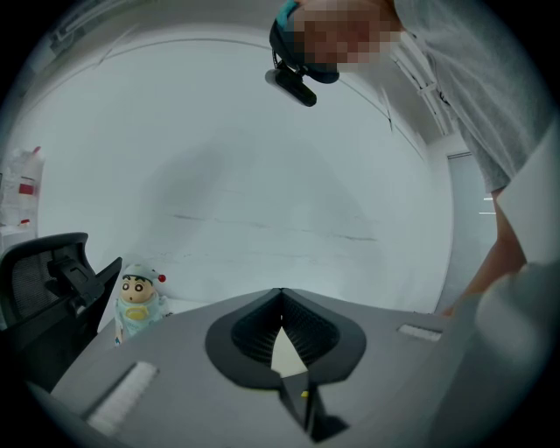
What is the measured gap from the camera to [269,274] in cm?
47.2

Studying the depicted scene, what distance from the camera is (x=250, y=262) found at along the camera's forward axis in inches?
17.66

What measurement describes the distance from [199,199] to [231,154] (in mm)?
190

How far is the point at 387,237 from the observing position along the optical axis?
2.362 feet

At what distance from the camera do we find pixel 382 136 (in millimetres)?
717

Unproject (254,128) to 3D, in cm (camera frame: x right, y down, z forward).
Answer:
(-9.6, -37.2, 43.7)

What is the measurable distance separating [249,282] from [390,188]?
1022 millimetres

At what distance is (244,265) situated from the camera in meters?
0.442

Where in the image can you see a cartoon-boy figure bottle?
(135, 301)

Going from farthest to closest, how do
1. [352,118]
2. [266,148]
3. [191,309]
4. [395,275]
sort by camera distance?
[395,275]
[352,118]
[266,148]
[191,309]

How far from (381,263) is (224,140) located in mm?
1074

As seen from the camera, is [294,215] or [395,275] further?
[395,275]

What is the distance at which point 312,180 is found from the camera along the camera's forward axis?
0.524 meters

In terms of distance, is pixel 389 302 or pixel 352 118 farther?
pixel 389 302

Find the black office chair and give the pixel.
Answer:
[43, 280]

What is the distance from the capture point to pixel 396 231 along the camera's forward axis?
0.765 meters

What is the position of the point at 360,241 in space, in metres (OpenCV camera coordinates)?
(0.433, 0.087, 0.630)

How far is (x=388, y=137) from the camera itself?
0.749 m

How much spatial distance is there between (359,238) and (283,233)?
1.394ft
